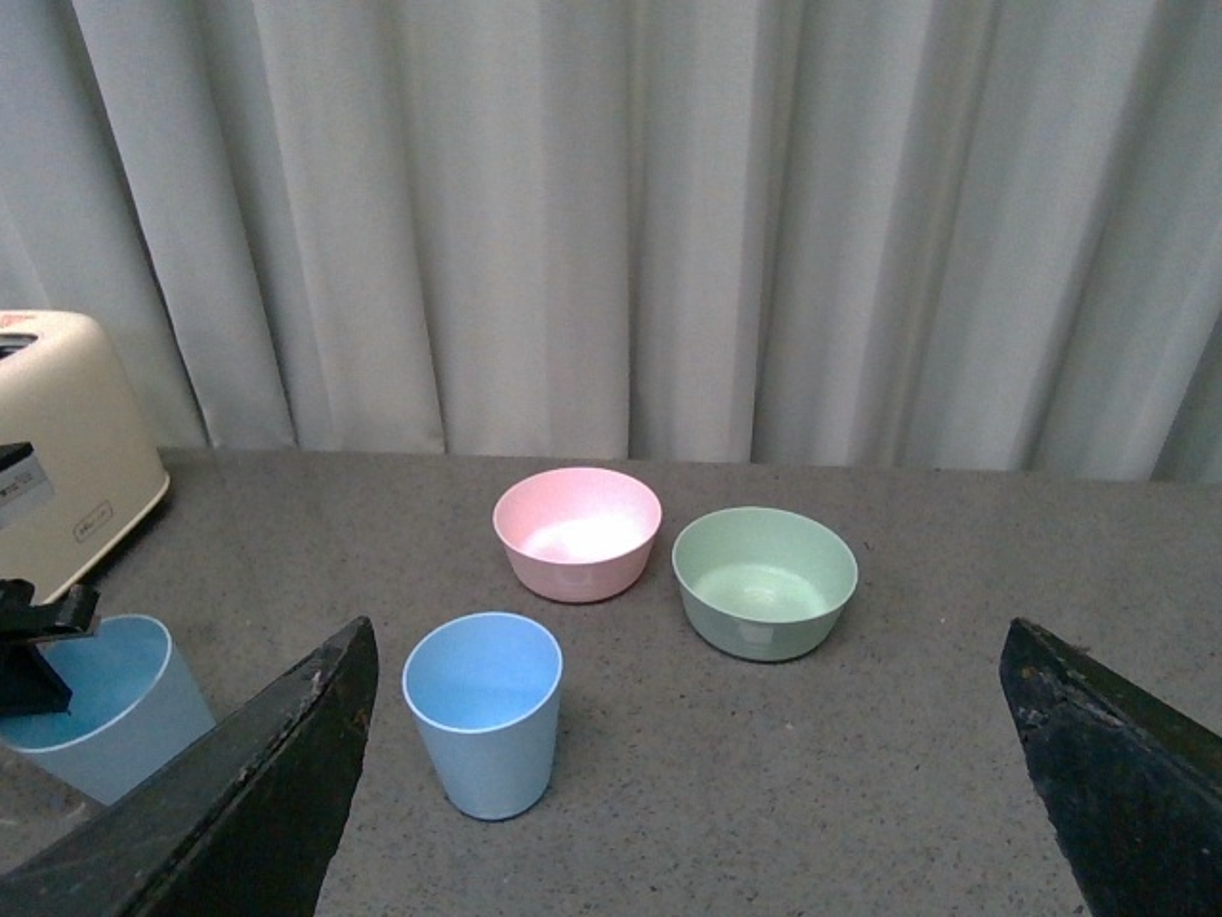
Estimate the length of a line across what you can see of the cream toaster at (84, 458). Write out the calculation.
True span ≈ 19.0 cm
Endpoints: (84, 316), (84, 574)
Span in pixels = 574 − 316 = 258 px
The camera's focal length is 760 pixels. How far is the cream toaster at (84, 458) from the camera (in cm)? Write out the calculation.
Depth = focal length × true span ÷ span in pixels = 760 × 19.0 ÷ 258 = 56.0 cm
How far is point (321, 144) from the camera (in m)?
0.558
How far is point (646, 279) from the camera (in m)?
0.645
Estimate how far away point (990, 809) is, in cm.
39.1
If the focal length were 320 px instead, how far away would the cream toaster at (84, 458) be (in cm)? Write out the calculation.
Depth = focal length × true span ÷ span in pixels = 320 × 19.0 ÷ 258 = 23.6 cm
